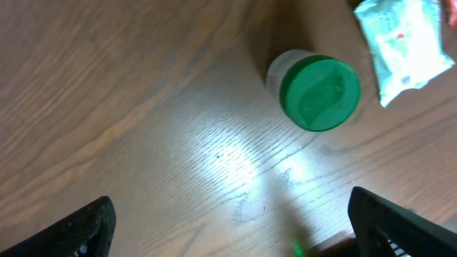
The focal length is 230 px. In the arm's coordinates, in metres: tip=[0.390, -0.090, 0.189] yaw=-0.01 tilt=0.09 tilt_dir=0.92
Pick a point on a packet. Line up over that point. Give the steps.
Packet: at (398, 21)
Going straight down, the gripper lands at: (218, 98)
Gap right in the image ≈ 0.182 m
Gap up in the image ≈ 0.085 m
Image right, in the arm's axes = (cos(yaw), sin(yaw)) = (cos(-0.01), sin(-0.01)) = (1.000, -0.010)
Image up, in the arm's axes = (-sin(yaw), cos(yaw)) = (0.010, 1.000)
Move = gap right * image right + gap up * image up = 0.182 * (1.000, -0.010) + 0.085 * (0.010, 1.000) = (0.183, 0.083) m
Target = tip + move = (0.390, -0.090) + (0.183, 0.083) = (0.573, -0.007) m
Distance to move = sqrt(0.183^2 + 0.083^2) = 0.201 m
Lined up to begin with (within 0.02 m)? 0.201 >= 0.02, so no
